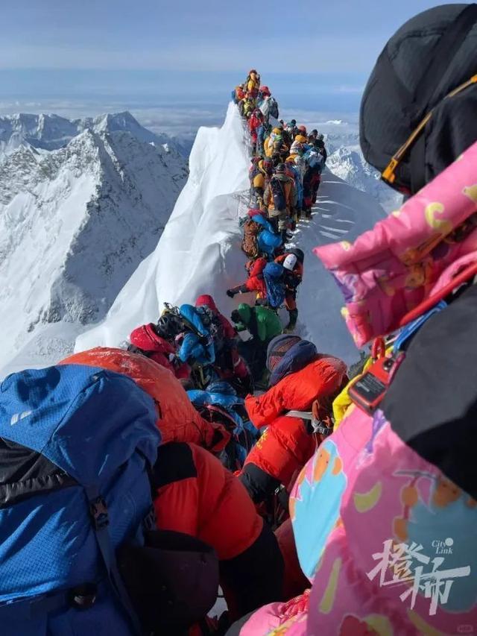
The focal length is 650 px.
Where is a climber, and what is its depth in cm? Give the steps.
Location: (200, 479)
Edge pixels: (120, 350), (267, 600)
Span in pixels = sqrt((267 - 120)^2 + (600 - 350)^2) = 290 px
True span: about 111.1 cm
Distance = focal length * true span / span in pixels = 650 * 111.1 / 290 = 249.0 cm
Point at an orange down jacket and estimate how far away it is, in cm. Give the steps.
Location: (162, 394)
Edge pixels: (96, 348), (223, 446)
Span in pixels = sqrt((223 - 96)^2 + (446 - 348)^2) = 160 px
True span: about 63.3 cm
Distance = focal length * true span / span in pixels = 650 * 63.3 / 160 = 257.2 cm
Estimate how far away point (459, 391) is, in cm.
169.9
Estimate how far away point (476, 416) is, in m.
1.694
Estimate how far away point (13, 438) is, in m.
2.132
